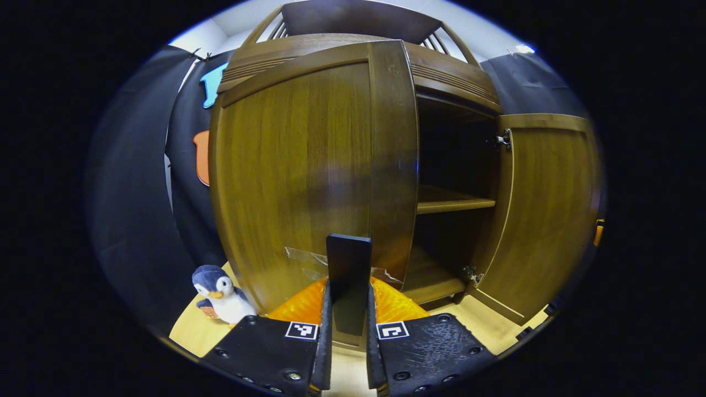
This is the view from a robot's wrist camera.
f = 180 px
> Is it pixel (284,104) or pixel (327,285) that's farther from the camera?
pixel (284,104)
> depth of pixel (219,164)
188mm
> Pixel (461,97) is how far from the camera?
216mm
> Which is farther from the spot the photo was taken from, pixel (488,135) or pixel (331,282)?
pixel (488,135)
